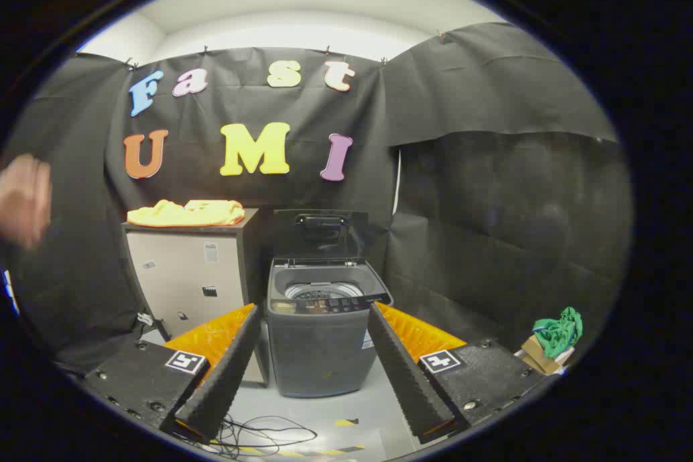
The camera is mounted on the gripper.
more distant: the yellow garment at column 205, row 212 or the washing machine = washing machine
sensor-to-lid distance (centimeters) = 79.8
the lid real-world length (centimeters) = 34.4
